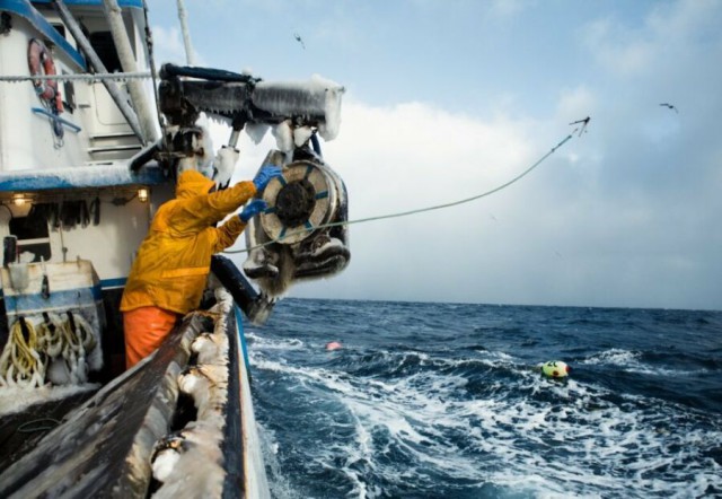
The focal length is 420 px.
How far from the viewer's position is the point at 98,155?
31.2 ft

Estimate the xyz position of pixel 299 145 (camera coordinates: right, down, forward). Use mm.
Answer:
(-663, -1126, 4547)

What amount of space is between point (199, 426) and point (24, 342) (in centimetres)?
413

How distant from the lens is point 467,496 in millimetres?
6871

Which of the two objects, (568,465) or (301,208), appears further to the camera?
(568,465)

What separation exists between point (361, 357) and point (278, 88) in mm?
14943

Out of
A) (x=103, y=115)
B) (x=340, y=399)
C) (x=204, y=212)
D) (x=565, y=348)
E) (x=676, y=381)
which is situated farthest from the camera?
(x=565, y=348)

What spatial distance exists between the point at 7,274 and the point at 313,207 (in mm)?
3275

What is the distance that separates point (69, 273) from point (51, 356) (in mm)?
895

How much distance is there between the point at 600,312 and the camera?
78.3 metres

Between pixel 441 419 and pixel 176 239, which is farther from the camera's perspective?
pixel 441 419

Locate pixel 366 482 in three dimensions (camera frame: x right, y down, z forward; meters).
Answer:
(0.09, 3.93, 7.12)

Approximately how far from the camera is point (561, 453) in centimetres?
885

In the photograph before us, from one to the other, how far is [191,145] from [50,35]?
5.27 m

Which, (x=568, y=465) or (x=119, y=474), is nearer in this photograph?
(x=119, y=474)

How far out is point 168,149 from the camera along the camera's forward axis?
5305 mm

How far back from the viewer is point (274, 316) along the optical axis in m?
41.2

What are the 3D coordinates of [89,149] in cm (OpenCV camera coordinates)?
(-597, -220, 927)

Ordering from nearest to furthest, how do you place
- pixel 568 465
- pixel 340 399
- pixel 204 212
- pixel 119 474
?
pixel 119 474 < pixel 204 212 < pixel 568 465 < pixel 340 399

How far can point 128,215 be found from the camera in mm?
6887

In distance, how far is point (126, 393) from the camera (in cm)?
208

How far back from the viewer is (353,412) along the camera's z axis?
10594mm

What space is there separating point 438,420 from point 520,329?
91.5 feet
